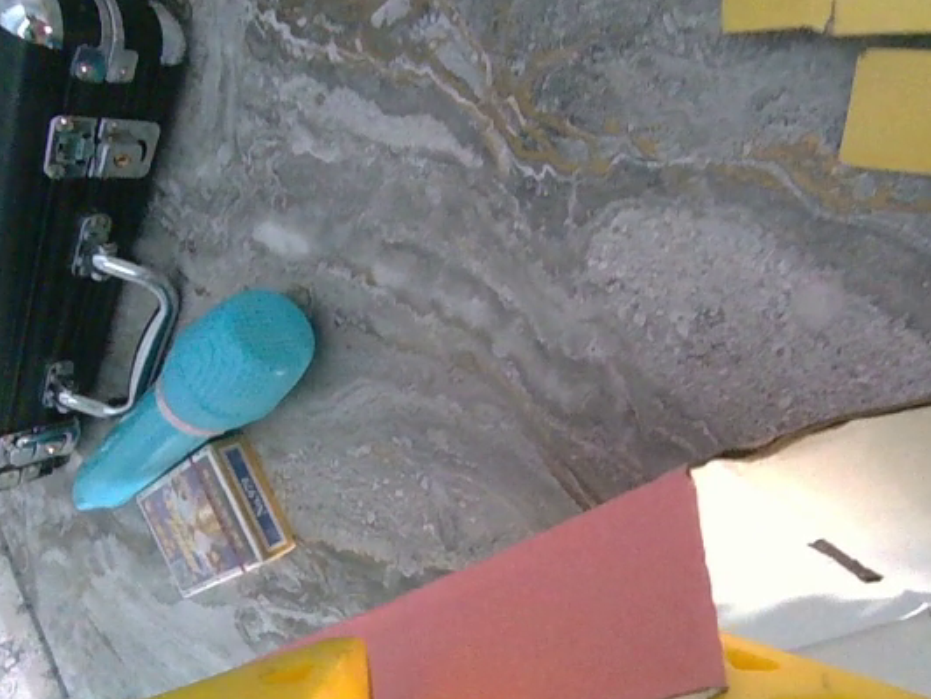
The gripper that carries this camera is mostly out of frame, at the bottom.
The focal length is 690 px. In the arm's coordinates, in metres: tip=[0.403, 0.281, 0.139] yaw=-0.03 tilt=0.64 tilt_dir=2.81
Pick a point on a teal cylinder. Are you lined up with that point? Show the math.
Teal cylinder: pixel (193, 398)
Going straight down, the gripper lands at: (517, 666)
Offset right in the image ≈ -0.198 m
Offset up in the image ≈ -0.003 m
Image right, in the arm's axes = (cos(yaw), sin(yaw)) = (cos(-0.03), sin(-0.03)) = (1.000, -0.030)
Image up, in the arm's axes = (-sin(yaw), cos(yaw)) = (0.030, 1.000)
Move = offset right * image right + offset up * image up = -0.198 * (1.000, -0.030) + (-0.003) * (0.030, 1.000) = (-0.198, 0.003) m
New position = tip + move = (0.403, 0.281) + (-0.198, 0.003) = (0.205, 0.284) m
Length of the move = sqrt((-0.198)^2 + 0.003^2) = 0.198 m
Lined up (within 0.02 m)? 0.198 >= 0.02, so no
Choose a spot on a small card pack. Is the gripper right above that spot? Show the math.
Small card pack: pixel (214, 510)
Going straight down, the gripper lands at: (517, 666)
Offset right in the image ≈ -0.239 m
Offset up in the image ≈ -0.068 m (measured parallel to the ground, though from here the point appears above the landing spot)
Image right, in the arm's axes = (cos(yaw), sin(yaw)) = (cos(-0.03), sin(-0.03)) = (1.000, -0.030)
Image up, in the arm's axes = (-sin(yaw), cos(yaw)) = (0.030, 1.000)
Move = offset right * image right + offset up * image up = -0.239 * (1.000, -0.030) + (-0.068) * (0.030, 1.000) = (-0.241, -0.061) m
New position = tip + move = (0.403, 0.281) + (-0.241, -0.061) = (0.162, 0.220) m
Length of the move = sqrt((-0.241)^2 + (-0.061)^2) = 0.249 m
Lined up (within 0.02 m)? 0.249 >= 0.02, so no
